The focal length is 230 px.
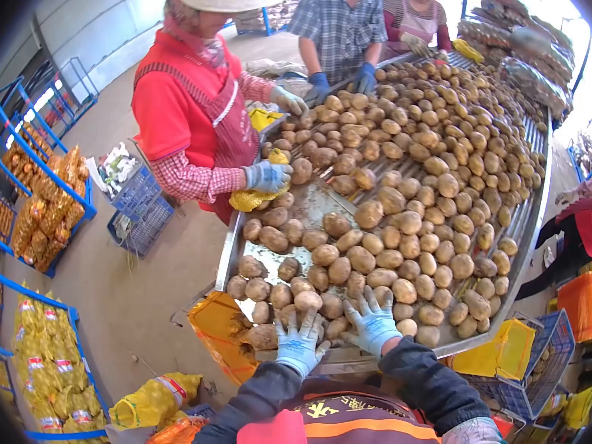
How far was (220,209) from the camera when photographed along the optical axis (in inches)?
29.48

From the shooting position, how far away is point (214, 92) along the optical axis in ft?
1.472

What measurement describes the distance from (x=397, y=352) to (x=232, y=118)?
65.1 cm

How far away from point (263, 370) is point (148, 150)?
0.507 meters

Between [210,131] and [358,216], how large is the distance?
0.439 meters

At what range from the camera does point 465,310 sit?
42.6 centimetres

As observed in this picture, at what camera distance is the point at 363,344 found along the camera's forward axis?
0.421 metres

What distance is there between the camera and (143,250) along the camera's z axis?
155.0 cm

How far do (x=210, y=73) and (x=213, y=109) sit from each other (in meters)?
0.095

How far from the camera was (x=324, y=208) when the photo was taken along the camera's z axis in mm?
674

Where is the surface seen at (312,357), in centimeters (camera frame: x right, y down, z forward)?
(3.3, 28.4, 41.6)

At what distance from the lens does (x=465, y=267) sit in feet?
1.522

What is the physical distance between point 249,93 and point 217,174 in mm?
354

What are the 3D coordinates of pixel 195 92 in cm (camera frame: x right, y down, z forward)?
(-21.6, -27.5, 39.2)

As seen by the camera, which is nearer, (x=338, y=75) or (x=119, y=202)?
(x=338, y=75)

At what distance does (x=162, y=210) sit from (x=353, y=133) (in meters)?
1.586

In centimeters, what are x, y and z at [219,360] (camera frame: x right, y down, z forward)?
(-23.5, 41.1, 56.1)

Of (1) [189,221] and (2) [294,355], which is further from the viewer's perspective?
(1) [189,221]

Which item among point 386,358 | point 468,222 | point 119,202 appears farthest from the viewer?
point 119,202

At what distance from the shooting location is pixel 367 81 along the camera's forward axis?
0.756 metres

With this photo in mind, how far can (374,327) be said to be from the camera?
1.401ft

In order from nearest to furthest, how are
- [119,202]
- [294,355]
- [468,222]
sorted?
[294,355] → [468,222] → [119,202]

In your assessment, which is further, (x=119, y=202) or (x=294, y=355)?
(x=119, y=202)
